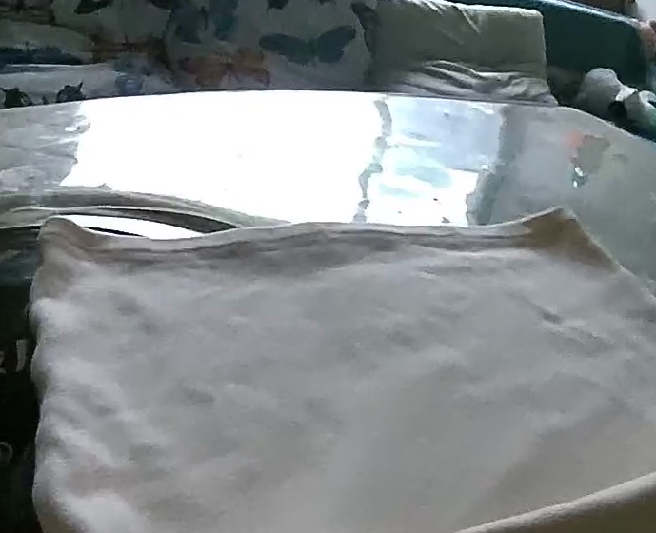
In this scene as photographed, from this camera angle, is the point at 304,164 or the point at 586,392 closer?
the point at 586,392

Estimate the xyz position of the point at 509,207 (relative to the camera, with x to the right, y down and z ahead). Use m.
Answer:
(0.114, -0.040, 0.443)

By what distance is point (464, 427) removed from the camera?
9.29 inches

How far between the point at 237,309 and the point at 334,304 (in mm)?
41

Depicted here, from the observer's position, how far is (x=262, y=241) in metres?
0.34

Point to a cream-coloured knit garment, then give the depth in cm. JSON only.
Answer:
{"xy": [372, 359], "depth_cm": 26.7}

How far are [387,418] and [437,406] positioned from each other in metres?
0.02

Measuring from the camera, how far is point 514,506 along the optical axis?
0.20 metres

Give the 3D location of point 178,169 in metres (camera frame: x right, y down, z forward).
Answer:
(-0.092, -0.062, 0.432)

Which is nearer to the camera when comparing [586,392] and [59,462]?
[59,462]

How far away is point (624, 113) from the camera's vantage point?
7.121 ft

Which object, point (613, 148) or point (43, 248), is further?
point (613, 148)

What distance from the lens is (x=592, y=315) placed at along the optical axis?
31.7cm

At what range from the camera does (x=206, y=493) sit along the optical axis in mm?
198

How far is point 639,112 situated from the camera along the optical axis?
2.13 m

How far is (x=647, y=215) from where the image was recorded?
0.48 meters

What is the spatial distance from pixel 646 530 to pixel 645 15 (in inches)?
114.33

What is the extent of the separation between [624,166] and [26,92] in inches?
53.13
